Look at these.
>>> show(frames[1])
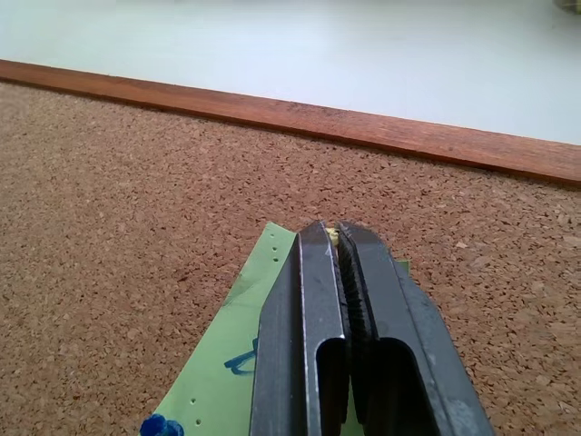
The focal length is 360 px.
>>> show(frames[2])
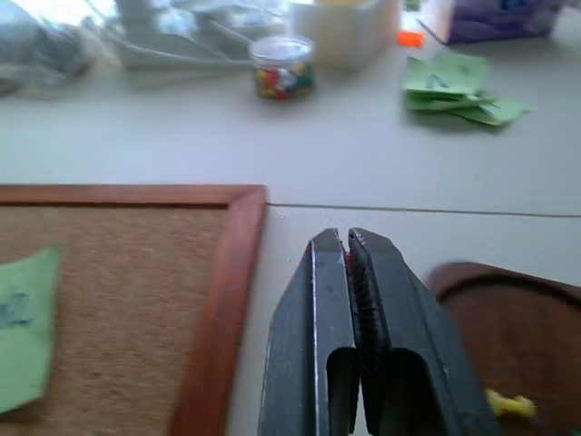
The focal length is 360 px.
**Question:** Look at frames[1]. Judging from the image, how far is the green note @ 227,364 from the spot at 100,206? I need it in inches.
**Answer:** I'd say 3 inches.

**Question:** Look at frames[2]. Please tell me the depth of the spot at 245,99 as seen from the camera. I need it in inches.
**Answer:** I'd estimate 14 inches.

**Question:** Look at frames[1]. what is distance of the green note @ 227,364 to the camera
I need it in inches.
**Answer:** That's 4 inches.

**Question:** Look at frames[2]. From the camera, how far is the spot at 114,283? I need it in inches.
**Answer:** Its depth is about 7 inches.

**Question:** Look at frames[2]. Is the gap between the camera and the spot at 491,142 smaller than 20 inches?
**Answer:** Yes.

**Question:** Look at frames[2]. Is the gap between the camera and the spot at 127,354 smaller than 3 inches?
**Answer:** No.

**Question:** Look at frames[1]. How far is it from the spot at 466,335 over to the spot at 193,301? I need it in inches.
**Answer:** Estimated: 3 inches.

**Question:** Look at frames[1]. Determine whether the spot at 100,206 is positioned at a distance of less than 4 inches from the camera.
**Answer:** No.

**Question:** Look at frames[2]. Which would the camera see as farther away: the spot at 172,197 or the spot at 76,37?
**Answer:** The spot at 76,37, it's more distant.

